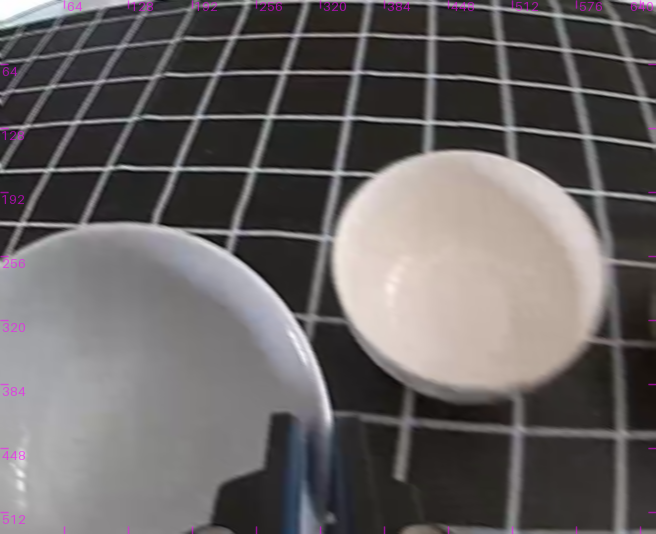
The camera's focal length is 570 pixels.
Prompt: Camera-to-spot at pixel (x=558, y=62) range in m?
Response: 0.366

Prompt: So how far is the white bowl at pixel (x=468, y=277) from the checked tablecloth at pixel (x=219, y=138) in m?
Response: 0.188

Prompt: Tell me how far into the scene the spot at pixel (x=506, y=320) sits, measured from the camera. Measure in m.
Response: 0.239

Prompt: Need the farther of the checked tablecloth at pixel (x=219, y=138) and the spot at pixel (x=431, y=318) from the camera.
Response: checked tablecloth at pixel (x=219, y=138)

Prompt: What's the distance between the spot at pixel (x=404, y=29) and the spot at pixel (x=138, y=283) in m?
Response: 0.335

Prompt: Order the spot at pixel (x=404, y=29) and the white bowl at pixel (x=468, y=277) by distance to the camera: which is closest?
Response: white bowl at pixel (x=468, y=277)

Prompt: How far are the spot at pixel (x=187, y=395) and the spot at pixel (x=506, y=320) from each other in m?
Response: 0.151

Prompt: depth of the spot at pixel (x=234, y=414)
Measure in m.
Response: 0.136

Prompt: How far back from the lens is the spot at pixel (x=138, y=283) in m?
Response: 0.141

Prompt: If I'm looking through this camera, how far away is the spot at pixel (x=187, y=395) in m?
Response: 0.143

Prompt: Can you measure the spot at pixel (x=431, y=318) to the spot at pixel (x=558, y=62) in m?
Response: 0.240

